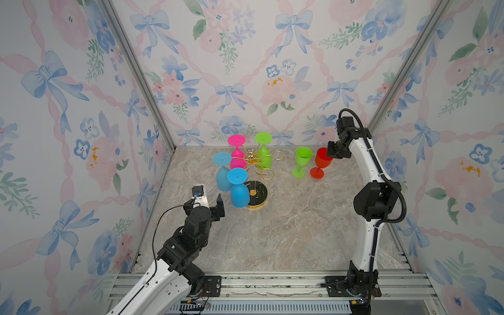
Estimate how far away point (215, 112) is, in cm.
107.5
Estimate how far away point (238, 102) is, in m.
1.030
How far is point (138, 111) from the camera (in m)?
0.922
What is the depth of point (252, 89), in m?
0.982
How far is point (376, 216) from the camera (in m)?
0.622
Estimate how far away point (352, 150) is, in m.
0.690
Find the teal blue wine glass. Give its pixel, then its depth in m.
(222, 159), 0.773 m
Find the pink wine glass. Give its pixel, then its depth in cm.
(238, 159), 77.5 cm
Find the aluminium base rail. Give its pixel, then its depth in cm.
(277, 292), 74.7 cm
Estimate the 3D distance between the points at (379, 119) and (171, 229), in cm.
120.5
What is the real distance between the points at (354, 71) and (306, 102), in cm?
25.0
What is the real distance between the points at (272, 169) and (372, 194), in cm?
61.7
